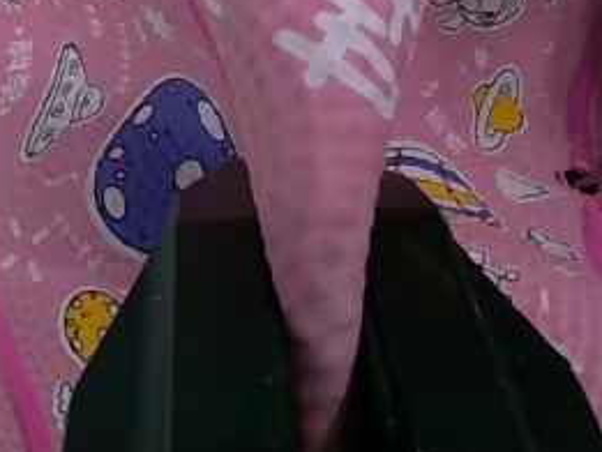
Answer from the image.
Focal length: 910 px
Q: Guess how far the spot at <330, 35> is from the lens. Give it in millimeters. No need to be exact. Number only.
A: 63
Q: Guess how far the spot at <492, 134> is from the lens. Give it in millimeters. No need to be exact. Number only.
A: 138
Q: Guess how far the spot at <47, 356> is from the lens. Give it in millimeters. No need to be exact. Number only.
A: 116
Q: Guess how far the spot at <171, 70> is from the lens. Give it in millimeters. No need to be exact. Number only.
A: 114
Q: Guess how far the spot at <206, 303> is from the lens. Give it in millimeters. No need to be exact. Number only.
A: 64
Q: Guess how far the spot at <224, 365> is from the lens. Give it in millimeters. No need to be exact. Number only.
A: 60
